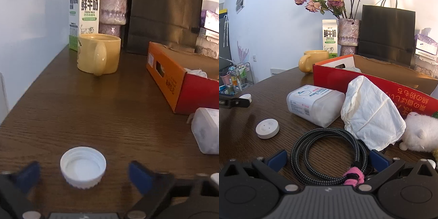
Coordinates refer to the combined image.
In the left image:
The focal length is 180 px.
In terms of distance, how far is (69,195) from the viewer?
0.462ft

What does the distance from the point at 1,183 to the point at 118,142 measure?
150 mm

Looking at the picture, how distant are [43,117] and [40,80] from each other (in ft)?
0.420

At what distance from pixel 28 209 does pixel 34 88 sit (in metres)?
0.275

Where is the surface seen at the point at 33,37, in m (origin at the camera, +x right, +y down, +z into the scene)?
(-0.311, -0.314, 0.669)

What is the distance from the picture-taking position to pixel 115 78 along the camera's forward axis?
373mm

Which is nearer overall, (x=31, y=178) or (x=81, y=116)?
(x=31, y=178)

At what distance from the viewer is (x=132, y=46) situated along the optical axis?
0.596 metres

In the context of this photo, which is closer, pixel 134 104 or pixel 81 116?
pixel 81 116

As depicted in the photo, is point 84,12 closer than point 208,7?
Yes

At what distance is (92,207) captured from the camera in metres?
0.135

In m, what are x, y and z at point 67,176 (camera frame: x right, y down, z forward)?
(-0.034, 0.056, 0.139)

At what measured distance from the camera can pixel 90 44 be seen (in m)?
0.346

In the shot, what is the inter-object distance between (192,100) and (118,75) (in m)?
0.181

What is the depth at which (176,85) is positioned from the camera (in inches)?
10.65

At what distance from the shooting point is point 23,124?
212 millimetres

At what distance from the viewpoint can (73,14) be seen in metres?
0.491
